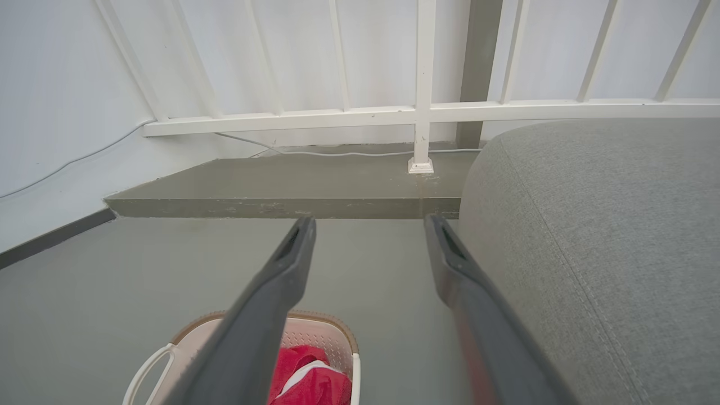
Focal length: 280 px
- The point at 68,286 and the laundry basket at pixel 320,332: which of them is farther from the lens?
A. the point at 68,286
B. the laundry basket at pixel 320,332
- A. the point at 68,286
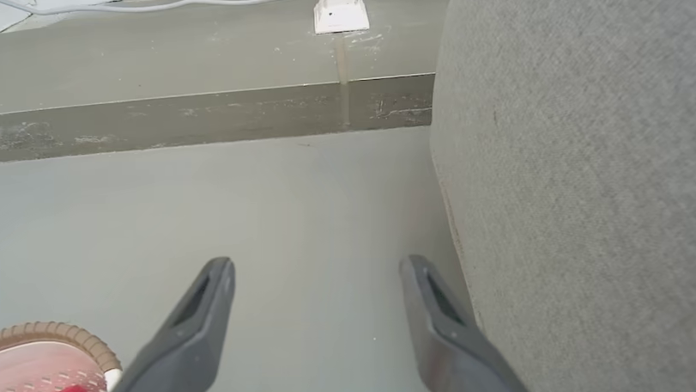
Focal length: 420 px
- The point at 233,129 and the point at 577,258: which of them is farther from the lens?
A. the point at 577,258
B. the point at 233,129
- B. the point at 233,129
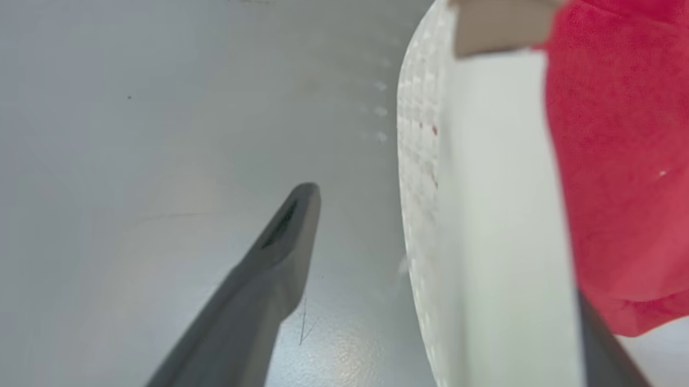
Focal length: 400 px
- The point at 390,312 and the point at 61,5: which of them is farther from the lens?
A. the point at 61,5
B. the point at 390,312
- B. the point at 390,312
